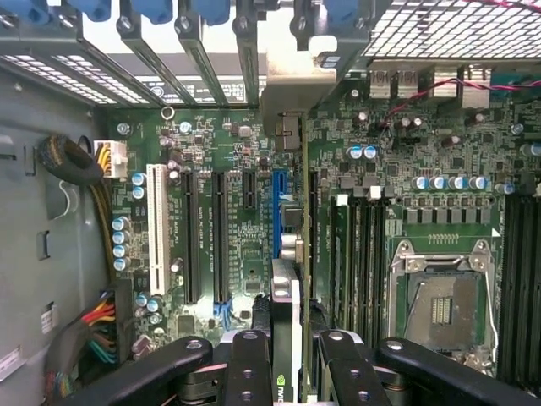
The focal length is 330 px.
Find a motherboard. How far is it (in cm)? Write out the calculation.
Position in the image: (408, 190)
Opposite edges: (113, 209), (503, 233)
Apparent span = sqrt((503 - 113)^2 + (233 - 209)^2) = 391 px
Actual span ≈ 27.4 cm
Depth = focal length * actual span / apparent span = 330 * 27.4 / 391 = 23.1 cm
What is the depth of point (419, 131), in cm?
22.7
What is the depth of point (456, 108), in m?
0.206
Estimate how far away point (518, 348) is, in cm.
23.9
